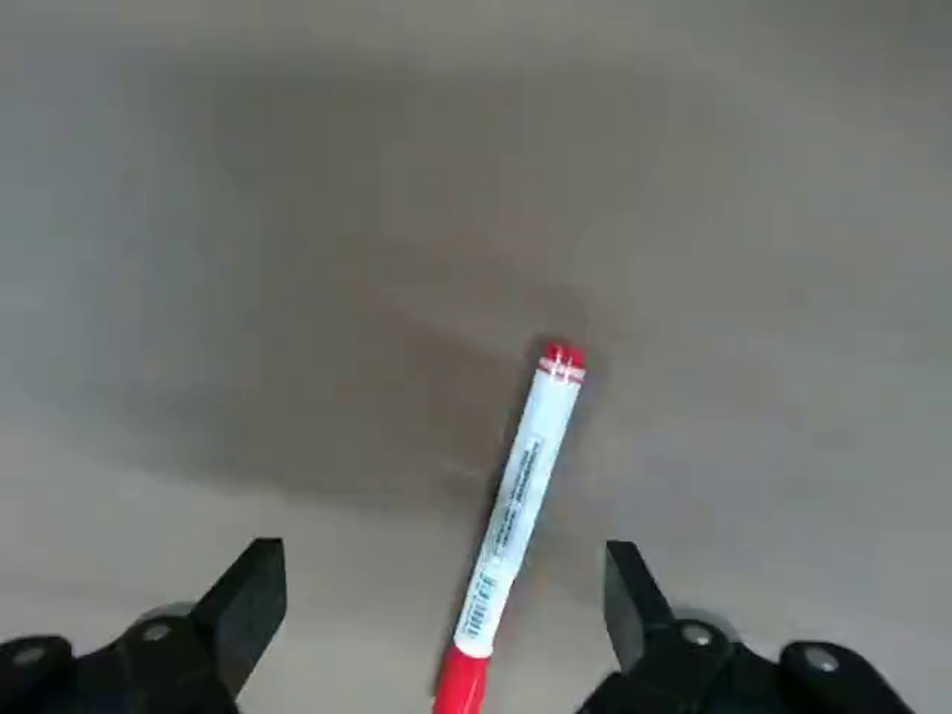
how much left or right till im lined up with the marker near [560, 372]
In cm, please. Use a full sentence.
To line the gripper up with the marker near [560, 372], it needs to move 3.2 cm to the right.
